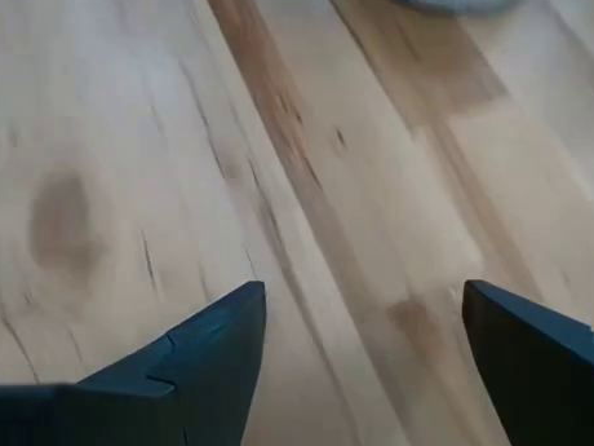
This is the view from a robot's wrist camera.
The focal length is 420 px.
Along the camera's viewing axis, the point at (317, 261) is 12.1 centimetres out.
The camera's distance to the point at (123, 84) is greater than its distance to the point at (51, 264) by 2.5 centimetres.
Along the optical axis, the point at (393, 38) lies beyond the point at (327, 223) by 3.0 centimetres.
